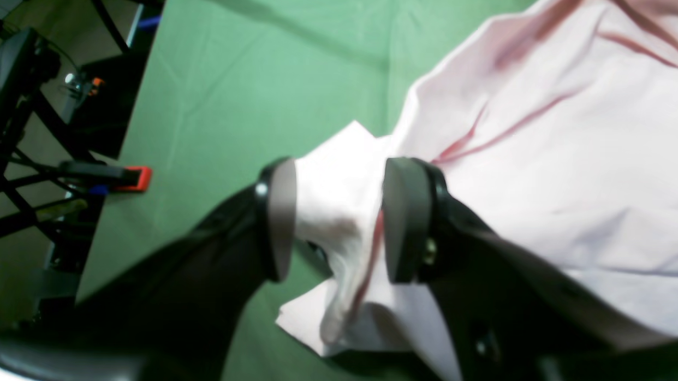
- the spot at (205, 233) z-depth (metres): 0.075
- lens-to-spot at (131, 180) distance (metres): 0.340
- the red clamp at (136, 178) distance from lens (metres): 0.343
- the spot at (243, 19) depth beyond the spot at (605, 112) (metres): 0.176
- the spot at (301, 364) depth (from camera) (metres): 0.223
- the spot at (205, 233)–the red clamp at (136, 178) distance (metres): 0.335
